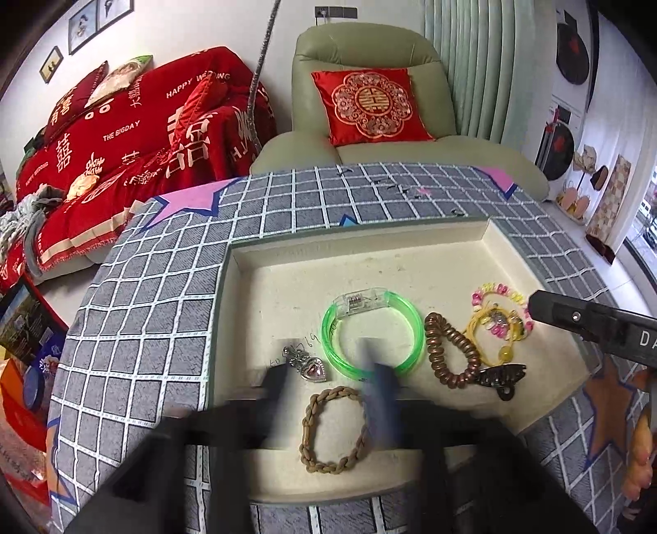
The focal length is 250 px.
Operator: Compute the norm of the vector from the point at column 403, row 212 to the point at column 532, row 374. (in millimetres) A rough figure will do. Just the number.
Robot: 242
Operator: Is the point at column 532, row 374 out past 70 millimeters from the camera? Answer yes or no.
Robot: yes
Operator: What depth does the camera see the point at column 527, row 248 at in millimetres? A rough figure will do. Just the number.
Robot: 267
Operator: How far from the camera would you say the point at column 373, row 466 is in millimetres? A rough figure will do. Just the number.
Robot: 128
Operator: What's the distance from my viewpoint to the point at column 129, row 175 in millimetres? A rough figure will do. Just the number.
Robot: 735
Operator: Give me the range from the camera to the point at column 403, row 212. (in millimetres) A rough figure will do. Just the number.
Robot: 310
Operator: The point at column 281, row 107 and the point at column 129, row 175: distance in millimetres? A rough figure will do. Just the number.
Robot: 906
Operator: In this picture, how far from the camera is the point at column 281, row 107 in millimetres? A rough figure will do. Just the number.
Robot: 1190
